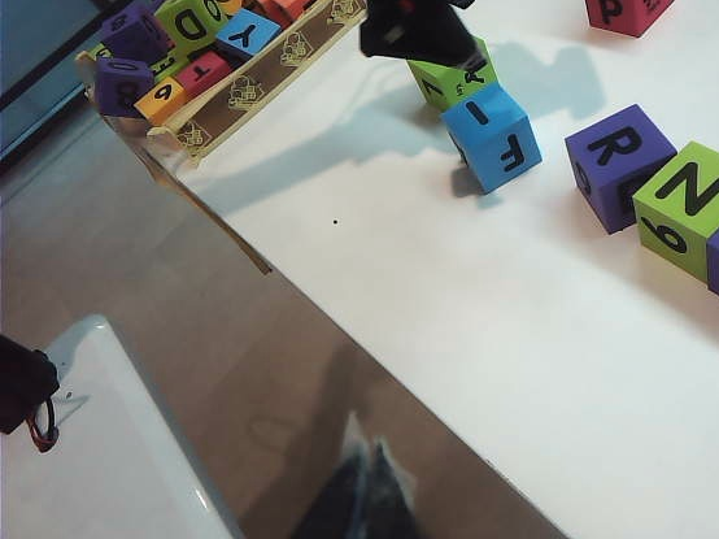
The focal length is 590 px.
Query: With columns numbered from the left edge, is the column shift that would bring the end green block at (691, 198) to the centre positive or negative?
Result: negative
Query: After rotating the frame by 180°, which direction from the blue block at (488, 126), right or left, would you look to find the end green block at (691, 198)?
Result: left
